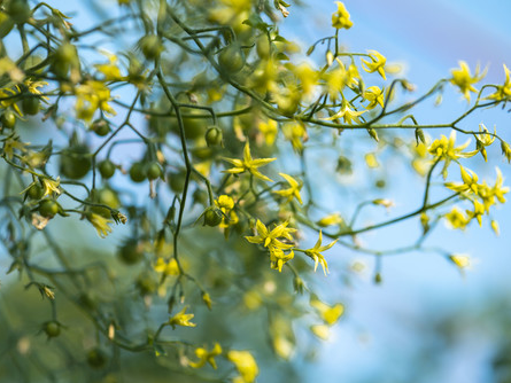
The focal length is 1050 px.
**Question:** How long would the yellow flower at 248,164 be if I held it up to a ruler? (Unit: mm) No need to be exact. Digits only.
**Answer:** 19

